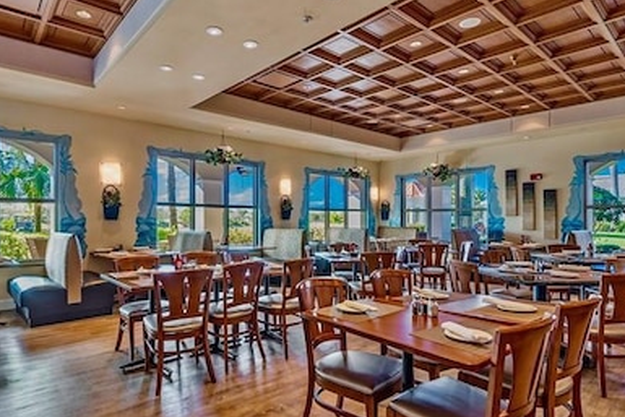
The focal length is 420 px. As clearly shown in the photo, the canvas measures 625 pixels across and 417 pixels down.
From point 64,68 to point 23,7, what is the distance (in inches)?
41.7

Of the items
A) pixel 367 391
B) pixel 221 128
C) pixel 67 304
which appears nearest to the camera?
pixel 367 391

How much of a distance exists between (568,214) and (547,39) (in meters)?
4.57

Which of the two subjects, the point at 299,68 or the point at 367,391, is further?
the point at 299,68

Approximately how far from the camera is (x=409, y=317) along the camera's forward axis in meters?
2.44

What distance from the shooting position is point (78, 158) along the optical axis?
6.31 m

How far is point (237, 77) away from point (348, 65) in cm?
150

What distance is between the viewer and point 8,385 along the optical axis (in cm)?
328

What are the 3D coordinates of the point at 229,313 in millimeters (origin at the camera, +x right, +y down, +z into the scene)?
(-762, 961, 3747)

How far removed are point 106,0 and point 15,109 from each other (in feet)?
9.65

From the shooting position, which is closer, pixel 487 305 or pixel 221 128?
pixel 487 305

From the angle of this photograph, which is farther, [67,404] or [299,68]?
[299,68]

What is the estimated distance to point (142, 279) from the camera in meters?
3.83

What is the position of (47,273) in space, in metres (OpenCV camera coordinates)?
(-3.80, 0.93, 5.79)

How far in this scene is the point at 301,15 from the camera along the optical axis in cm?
355

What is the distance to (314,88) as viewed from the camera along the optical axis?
6597mm

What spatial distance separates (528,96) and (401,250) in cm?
333

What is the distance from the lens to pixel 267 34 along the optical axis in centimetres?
390

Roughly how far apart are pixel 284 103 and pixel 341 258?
3.14 m

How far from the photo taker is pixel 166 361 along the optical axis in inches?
152

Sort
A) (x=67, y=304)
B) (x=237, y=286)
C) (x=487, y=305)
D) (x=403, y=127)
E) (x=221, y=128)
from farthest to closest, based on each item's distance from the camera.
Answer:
1. (x=403, y=127)
2. (x=221, y=128)
3. (x=67, y=304)
4. (x=237, y=286)
5. (x=487, y=305)

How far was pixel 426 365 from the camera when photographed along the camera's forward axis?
260 centimetres

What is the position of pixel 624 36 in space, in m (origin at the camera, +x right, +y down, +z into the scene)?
(3.41, -1.89, 4.73)
